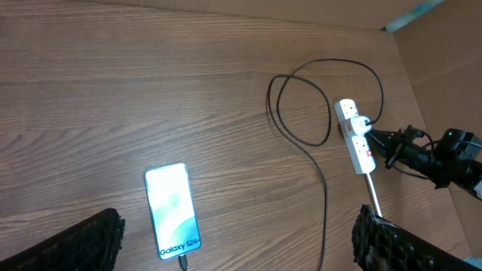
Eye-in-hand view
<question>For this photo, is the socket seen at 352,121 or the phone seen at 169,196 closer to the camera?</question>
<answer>phone</answer>
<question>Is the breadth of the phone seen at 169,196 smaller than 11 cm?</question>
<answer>yes</answer>
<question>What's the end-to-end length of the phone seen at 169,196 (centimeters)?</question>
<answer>16.0</answer>
